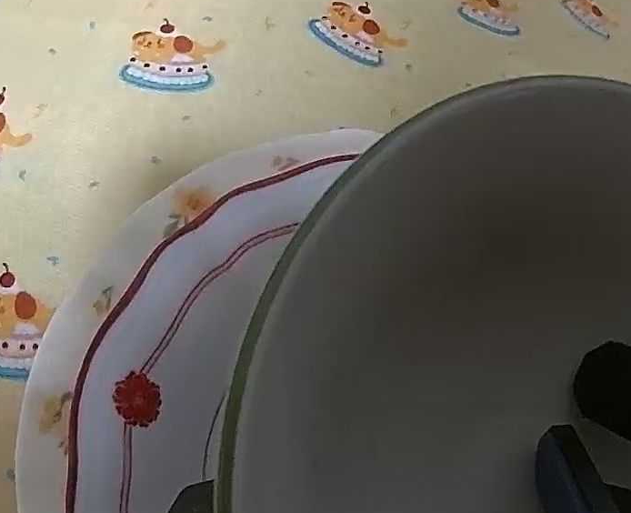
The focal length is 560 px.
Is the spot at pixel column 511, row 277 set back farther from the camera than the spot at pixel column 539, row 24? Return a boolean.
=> false
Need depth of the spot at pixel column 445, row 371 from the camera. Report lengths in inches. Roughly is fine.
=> around 4 in
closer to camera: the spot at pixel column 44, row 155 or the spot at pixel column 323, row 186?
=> the spot at pixel column 323, row 186
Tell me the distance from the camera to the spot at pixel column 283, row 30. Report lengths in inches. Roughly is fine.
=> around 9 in
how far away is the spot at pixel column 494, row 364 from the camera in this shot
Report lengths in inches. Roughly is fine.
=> around 4 in
